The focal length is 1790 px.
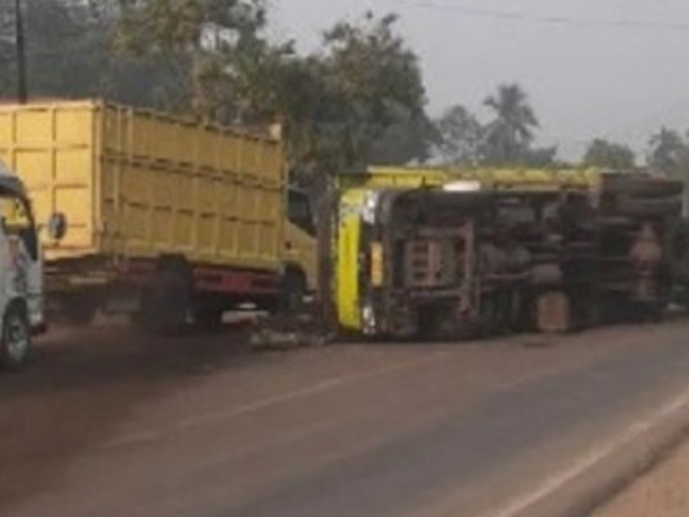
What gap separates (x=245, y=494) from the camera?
420 inches

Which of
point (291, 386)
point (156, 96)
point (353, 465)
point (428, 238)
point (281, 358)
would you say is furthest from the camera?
point (156, 96)

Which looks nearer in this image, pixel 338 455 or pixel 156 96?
pixel 338 455

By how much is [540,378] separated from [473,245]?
6.47 m

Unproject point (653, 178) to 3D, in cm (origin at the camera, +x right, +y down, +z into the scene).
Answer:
(495, -129, 2883)

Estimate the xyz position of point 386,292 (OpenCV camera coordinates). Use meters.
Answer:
(0.56, 0.46, 24.16)

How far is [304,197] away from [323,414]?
13333 millimetres

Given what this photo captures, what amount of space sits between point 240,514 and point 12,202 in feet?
31.0

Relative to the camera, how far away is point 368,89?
42034 millimetres

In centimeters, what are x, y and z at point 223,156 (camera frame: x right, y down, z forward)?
(-167, -141, 2482)

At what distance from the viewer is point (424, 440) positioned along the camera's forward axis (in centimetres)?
1350

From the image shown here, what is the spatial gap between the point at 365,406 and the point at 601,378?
160 inches

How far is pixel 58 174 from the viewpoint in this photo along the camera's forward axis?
868 inches

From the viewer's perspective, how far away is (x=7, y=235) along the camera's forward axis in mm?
18531

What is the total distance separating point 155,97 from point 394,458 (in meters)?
59.0

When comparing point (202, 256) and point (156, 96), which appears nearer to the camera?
point (202, 256)

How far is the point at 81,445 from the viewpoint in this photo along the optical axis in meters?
12.7

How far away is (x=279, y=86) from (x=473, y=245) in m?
16.0

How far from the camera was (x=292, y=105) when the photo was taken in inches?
1614

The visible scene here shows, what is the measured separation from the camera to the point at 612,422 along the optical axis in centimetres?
1488

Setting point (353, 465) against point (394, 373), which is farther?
point (394, 373)

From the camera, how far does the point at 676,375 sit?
19417 millimetres

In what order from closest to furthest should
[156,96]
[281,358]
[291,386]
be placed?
[291,386] < [281,358] < [156,96]
